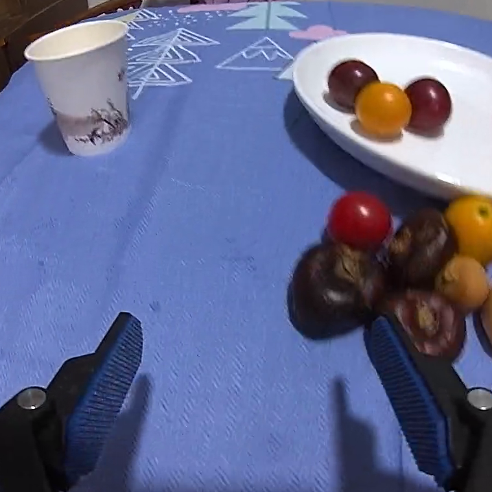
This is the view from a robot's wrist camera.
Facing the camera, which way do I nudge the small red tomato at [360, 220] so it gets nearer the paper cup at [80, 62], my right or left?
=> right
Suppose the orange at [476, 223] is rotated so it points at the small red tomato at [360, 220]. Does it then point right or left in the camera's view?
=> left
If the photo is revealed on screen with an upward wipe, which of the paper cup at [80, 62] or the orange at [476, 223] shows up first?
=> the orange
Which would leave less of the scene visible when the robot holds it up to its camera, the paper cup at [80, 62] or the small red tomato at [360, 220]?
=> the paper cup
